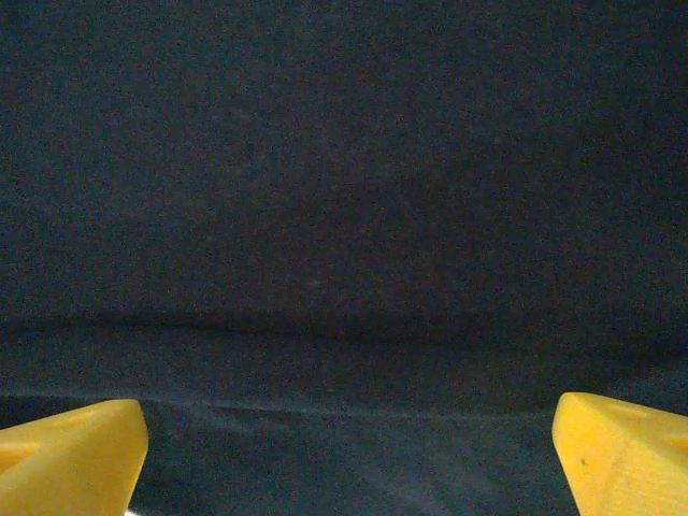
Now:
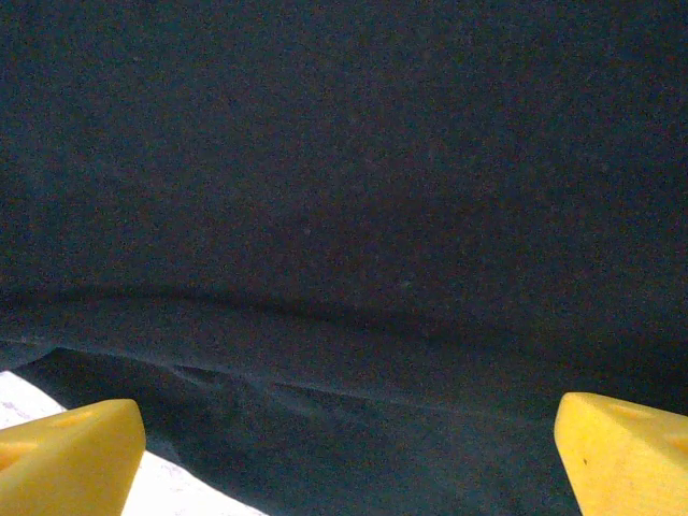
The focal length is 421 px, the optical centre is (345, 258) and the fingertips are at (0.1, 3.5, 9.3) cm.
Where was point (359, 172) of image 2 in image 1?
[255, 169]
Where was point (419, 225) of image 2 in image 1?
[319, 219]
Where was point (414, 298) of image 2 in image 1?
[323, 297]
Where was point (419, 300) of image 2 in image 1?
[329, 298]
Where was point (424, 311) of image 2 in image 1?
[334, 309]
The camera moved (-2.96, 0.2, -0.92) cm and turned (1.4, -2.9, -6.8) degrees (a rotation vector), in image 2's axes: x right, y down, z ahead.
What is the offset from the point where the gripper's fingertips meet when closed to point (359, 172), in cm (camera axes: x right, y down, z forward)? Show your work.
Match in image 1: (255, 169)
Lens distortion: small
Corrected for the turn = (255, 169) rotated by (-1.4, 2.9, 6.8) degrees = (288, 172)
Disparity in x = 288 - 359 = -71 px
Pixels from centre = 288 - 345 = -57 px
Depth = (focal length * move right - pixels from centre * move ahead) / disparity = (421 * (-2.96) - (-57) * (-0.92)) / (-71) = (-1246.16 - 52.44) / (-71) = -1298.6 / (-71) = 18.3 cm
Right of the camera = (x - centre x) * depth / focal length = (359 - 345) * 18.3 / 421 = 0.6 cm
Down from the camera = (y - centre y) * depth / focal length = (172 - 258) * 18.3 / 421 = -3.7 cm
Offset = (right, down, depth) - fingertips = (0.6, -3.7, 18.3) - (0.1, 3.5, 9.3) = (0.5, -7.2, 9.0) cm
Is that point where the fingertips would close? no
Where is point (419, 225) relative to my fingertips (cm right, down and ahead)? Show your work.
Match in image 1: (319, 219)
Lens distortion: small
Corrected for the turn = (319, 219) rotated by (-1.4, 2.9, 6.8) degrees = (344, 228)
Disparity in x = 344 - 419 = -75 px
Pixels from centre = 344 - 345 = -1 px
Depth = (focal length * move right - pixels from centre * move ahead) / disparity = (421 * (-2.96) - (-1) * (-0.92)) / (-75) = (-1246.16 - 0.92) / (-75) = -1247.08 / (-75) = 16.6 cm
Right of the camera = (x - centre x) * depth / focal length = (419 - 345) * 16.6 / 421 = 2.9 cm
Down from the camera = (y - centre y) * depth / focal length = (225 - 258) * 16.6 / 421 = -1.3 cm
Offset = (right, down, depth) - fingertips = (2.9, -1.3, 16.6) - (0.1, 3.5, 9.3) = (2.8, -4.8, 7.3) cm
Is that point where the fingertips would close? no
